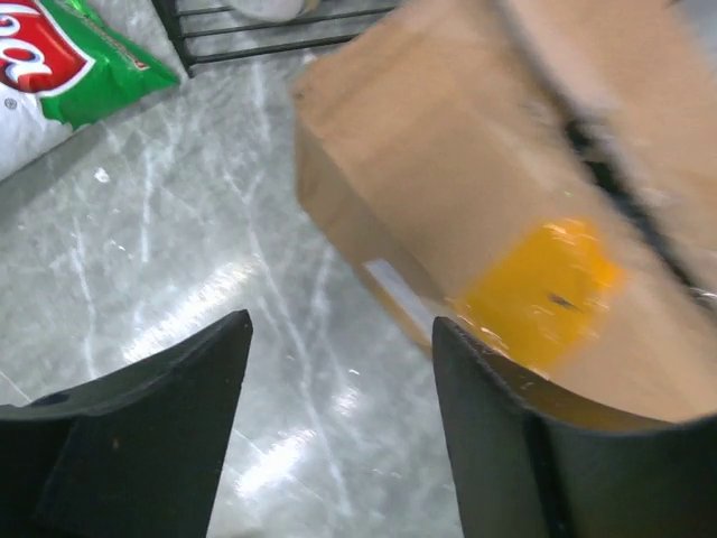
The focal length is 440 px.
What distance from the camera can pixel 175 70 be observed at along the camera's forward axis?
321 mm

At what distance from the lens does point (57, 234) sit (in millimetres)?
308

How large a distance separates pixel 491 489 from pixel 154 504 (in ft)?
0.211

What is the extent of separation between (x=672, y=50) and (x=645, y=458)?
20.6 centimetres

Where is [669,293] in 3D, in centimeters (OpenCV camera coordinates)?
(12.7, 0.9, 17.7)

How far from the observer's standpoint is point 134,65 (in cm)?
27.8

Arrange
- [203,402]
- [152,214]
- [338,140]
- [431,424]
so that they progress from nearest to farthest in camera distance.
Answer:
[203,402], [338,140], [152,214], [431,424]

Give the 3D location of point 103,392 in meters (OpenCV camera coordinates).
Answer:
(-0.047, 0.022, 0.080)

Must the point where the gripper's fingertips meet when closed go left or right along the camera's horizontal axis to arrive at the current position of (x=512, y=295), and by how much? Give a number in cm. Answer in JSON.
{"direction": "right", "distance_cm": 6.5}

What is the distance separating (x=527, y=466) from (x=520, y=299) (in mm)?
108

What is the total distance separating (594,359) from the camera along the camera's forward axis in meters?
0.171

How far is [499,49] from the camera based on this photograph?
0.559 ft

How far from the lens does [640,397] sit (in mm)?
175

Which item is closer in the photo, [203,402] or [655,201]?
[203,402]

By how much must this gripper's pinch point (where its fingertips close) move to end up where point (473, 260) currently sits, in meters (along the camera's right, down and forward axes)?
(0.050, -0.022, 0.017)

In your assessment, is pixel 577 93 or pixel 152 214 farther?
pixel 152 214

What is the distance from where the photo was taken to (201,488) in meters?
0.106

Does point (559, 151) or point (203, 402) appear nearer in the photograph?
point (203, 402)

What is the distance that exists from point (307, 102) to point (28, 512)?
0.469 feet

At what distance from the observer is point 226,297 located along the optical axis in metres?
0.326

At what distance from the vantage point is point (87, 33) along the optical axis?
0.865 feet

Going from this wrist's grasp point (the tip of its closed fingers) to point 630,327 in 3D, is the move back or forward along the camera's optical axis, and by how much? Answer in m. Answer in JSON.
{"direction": "forward", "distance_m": 0.025}

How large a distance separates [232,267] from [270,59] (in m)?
0.160

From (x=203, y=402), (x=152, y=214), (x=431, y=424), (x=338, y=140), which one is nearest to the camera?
(x=203, y=402)

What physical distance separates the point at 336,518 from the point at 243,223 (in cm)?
23.7

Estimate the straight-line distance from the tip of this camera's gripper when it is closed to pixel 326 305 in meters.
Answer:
0.189

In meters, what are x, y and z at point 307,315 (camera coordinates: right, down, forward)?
(-0.038, 0.033, 0.335)
